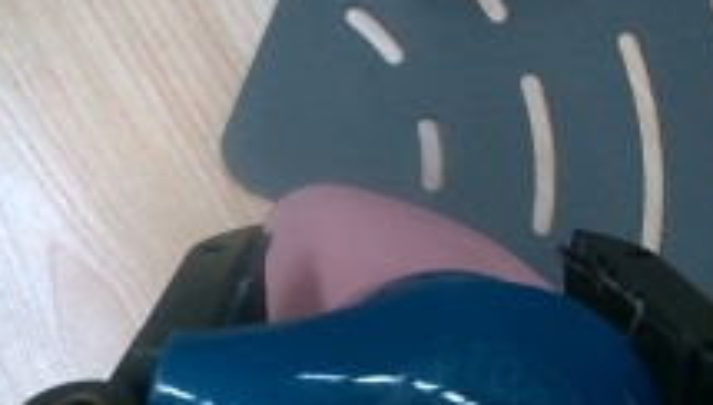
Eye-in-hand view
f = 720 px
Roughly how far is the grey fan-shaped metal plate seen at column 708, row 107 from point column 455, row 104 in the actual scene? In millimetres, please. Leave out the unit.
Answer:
93
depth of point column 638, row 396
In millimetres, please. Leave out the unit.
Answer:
73
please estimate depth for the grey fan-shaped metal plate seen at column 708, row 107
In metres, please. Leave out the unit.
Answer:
0.264
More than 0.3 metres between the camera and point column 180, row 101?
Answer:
no
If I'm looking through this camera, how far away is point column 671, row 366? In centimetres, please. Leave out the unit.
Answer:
7.7
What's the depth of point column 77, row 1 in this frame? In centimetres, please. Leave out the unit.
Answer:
24.1
